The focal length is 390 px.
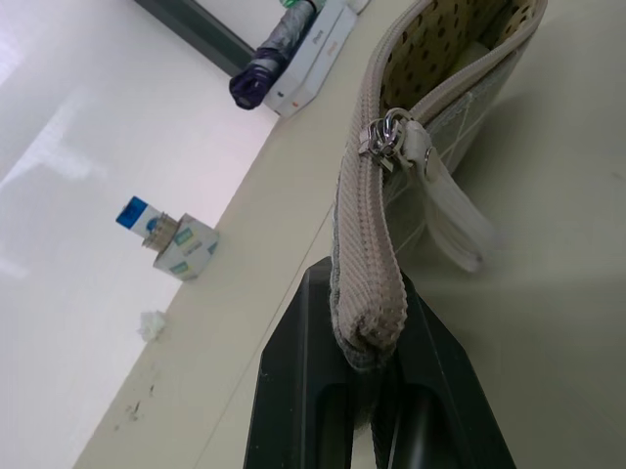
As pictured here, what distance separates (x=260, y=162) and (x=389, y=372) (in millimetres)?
606

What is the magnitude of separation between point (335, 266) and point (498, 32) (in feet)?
0.475

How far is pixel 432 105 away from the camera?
0.102m

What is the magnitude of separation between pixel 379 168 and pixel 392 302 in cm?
2.9

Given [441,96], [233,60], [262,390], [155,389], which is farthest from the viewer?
[233,60]

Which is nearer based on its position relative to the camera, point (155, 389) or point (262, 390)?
point (262, 390)

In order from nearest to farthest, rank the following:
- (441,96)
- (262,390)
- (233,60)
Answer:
(262,390), (441,96), (233,60)

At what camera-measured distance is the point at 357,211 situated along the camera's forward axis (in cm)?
6.9

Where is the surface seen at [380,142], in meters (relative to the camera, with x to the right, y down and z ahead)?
(0.013, -0.019, 0.076)

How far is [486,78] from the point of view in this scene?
0.123 m

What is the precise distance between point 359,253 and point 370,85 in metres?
0.051

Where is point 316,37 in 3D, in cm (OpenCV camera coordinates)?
(0.6, -30.9, 59.0)

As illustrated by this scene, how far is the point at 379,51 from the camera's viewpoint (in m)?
0.110

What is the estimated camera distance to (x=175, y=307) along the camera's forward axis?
59.2 cm

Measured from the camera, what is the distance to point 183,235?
1.874ft

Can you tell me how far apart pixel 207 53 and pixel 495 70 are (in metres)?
0.884

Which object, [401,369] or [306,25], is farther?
[306,25]

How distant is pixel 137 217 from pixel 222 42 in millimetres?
509

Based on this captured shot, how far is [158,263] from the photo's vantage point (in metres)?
0.573

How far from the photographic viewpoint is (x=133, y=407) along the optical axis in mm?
490

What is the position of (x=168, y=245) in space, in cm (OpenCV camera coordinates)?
(-21.2, 1.3, 56.6)

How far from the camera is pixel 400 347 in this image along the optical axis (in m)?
0.061

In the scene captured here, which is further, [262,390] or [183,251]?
[183,251]
